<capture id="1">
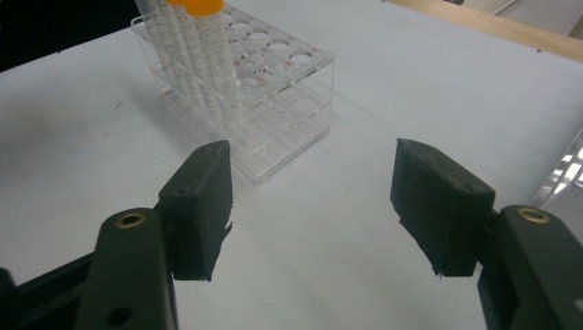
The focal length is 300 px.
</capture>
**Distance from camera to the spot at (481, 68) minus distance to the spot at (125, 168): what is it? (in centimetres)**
6.6 centimetres

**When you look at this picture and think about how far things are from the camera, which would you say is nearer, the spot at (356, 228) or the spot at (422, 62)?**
The spot at (356, 228)

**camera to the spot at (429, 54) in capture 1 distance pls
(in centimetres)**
32.5 centimetres

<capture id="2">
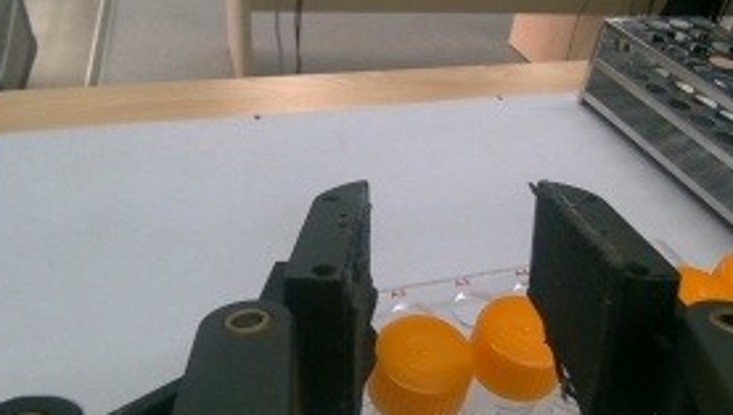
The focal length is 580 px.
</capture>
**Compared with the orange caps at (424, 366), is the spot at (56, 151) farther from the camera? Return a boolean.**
True

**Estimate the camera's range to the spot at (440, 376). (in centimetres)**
11.0 centimetres

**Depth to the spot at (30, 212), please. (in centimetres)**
31.7 centimetres

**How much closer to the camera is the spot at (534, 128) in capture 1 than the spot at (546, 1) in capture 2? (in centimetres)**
143.5 centimetres

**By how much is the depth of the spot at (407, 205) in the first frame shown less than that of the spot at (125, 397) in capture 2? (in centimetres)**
13.9 centimetres

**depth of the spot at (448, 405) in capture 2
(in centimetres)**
11.0 centimetres

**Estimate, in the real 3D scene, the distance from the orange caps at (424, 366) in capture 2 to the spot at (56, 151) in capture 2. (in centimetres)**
33.1 centimetres

